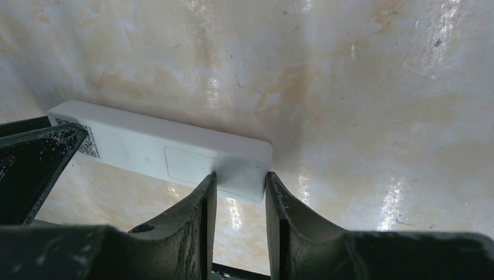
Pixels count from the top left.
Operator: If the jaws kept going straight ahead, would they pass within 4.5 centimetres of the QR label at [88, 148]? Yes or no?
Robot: No
